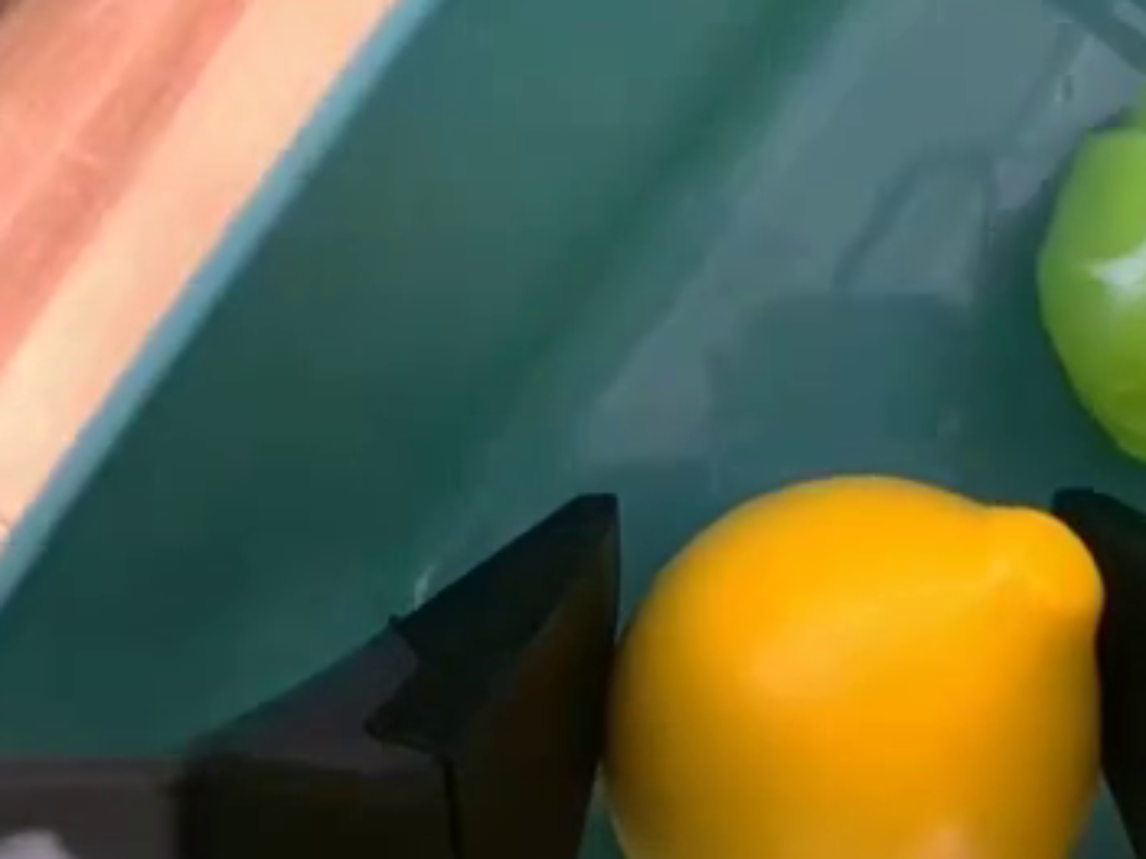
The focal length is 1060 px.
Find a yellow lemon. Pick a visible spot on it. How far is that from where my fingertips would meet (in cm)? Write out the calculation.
Where the fingertips would meet: at (835, 531), depth ~ 10.9 cm
Yellow lemon: at (853, 674), depth ~ 7.8 cm
Ahead = object depth - fingertip depth = 7.8 - 10.9 = -3.1 cm
Right of the fingertips ~ -0.2 cm
Down from the fingertips ~ 0.5 cm
Total distance = sqrt(ahead**2 + right**2 + down**2) = sqrt((-3.1)**2 + (-0.2)**2 + 0.5**2) = 3.1 cm
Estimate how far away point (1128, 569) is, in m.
0.09
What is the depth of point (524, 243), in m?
0.12
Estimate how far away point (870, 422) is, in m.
0.12
